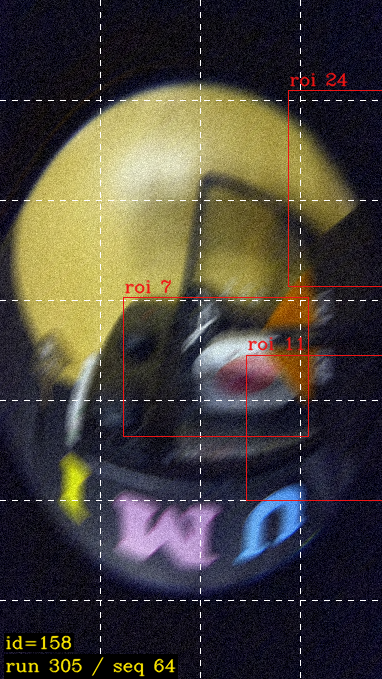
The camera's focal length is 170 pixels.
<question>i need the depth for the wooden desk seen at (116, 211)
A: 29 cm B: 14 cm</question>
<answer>B: 14 cm</answer>
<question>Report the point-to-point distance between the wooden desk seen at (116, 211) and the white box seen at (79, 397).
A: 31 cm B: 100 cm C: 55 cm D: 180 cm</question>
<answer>A: 31 cm</answer>
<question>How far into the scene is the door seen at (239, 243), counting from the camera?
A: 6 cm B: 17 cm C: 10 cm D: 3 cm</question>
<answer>B: 17 cm</answer>
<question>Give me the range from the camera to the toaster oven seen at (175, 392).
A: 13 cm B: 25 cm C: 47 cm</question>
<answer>A: 13 cm</answer>
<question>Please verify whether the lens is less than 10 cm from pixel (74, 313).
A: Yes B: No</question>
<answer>B: No</answer>
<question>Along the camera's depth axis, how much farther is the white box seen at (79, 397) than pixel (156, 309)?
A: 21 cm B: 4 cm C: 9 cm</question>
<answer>B: 4 cm</answer>
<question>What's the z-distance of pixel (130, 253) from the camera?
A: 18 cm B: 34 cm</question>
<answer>A: 18 cm</answer>
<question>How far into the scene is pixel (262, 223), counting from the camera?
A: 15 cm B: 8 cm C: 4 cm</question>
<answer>A: 15 cm</answer>
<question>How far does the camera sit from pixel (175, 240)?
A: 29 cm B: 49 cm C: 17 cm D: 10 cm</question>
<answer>C: 17 cm</answer>
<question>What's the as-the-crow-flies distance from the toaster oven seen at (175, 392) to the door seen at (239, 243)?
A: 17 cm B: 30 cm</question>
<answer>A: 17 cm</answer>
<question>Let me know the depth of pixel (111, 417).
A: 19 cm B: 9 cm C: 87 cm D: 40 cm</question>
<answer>B: 9 cm</answer>
